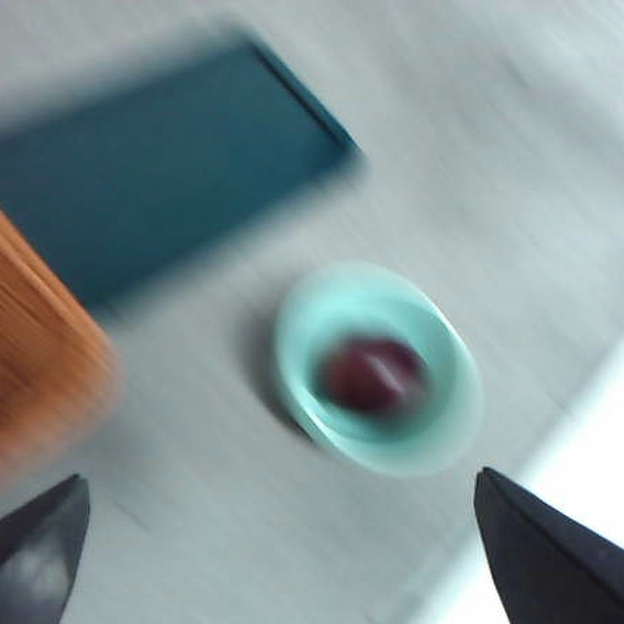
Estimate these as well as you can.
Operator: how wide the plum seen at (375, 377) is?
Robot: 6.6cm, roughly.
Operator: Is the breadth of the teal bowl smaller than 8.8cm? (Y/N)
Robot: N
